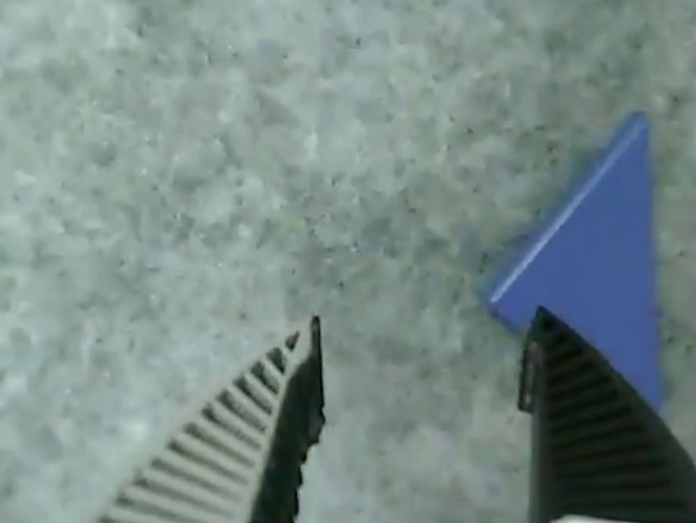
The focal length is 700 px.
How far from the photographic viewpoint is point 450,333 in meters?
0.14

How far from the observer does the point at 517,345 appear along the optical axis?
0.475ft

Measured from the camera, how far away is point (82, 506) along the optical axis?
144 mm

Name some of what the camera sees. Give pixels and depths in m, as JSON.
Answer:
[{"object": "dark blue triangle", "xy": [600, 249], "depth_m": 0.134}]

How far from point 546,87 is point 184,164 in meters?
0.07

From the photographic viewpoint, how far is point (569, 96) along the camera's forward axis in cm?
14.0

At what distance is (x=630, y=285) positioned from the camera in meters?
0.14

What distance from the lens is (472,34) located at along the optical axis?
138mm

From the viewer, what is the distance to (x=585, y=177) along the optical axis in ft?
0.44

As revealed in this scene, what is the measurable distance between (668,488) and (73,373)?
108 mm

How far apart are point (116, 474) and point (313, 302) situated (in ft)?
0.17

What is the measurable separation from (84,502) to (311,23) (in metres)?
0.10

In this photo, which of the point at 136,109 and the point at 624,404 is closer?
the point at 624,404

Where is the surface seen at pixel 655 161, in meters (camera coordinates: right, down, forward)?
(0.064, -0.021, 0.142)

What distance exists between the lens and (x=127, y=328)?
0.14 meters

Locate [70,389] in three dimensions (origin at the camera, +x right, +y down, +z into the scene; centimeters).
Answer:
(-5.3, 2.5, 14.0)

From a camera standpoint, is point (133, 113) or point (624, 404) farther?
point (133, 113)
